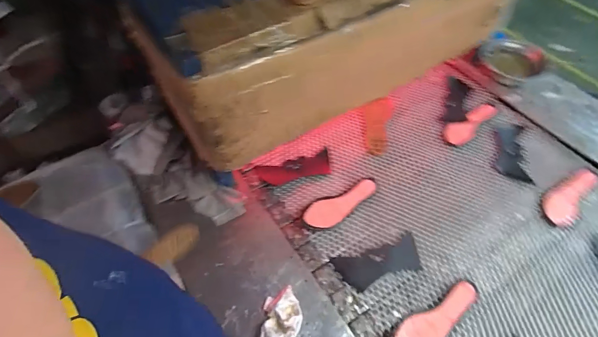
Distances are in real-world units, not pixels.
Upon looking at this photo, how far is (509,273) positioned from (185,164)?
2.660 ft

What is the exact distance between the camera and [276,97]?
68.2cm

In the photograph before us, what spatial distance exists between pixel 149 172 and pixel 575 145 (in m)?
1.178

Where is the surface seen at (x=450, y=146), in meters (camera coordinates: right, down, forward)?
(0.435, -0.062, 0.969)

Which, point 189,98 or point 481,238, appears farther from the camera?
point 481,238

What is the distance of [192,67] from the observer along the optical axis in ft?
1.815

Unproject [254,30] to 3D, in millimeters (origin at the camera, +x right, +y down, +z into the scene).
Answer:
(-75, -233, 568)

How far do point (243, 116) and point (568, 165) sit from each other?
90.6 centimetres

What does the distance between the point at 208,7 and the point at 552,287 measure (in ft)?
3.057

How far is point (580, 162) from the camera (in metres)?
0.942

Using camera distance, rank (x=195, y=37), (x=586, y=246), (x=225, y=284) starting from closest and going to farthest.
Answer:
(x=195, y=37) → (x=225, y=284) → (x=586, y=246)

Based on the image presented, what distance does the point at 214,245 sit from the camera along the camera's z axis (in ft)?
2.519

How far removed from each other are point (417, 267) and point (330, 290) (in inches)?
8.28

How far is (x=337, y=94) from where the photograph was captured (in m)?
0.786

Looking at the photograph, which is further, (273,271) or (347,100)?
(347,100)

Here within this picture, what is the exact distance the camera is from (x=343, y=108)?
82.9cm

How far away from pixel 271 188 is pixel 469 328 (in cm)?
54.1

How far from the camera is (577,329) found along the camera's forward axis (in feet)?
2.331

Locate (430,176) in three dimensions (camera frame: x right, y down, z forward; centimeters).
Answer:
(36.3, 2.1, 92.8)

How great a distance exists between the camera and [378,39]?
741 millimetres

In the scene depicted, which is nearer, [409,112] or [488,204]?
[488,204]

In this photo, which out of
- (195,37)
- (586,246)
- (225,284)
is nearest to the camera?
(195,37)

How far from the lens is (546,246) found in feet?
2.673
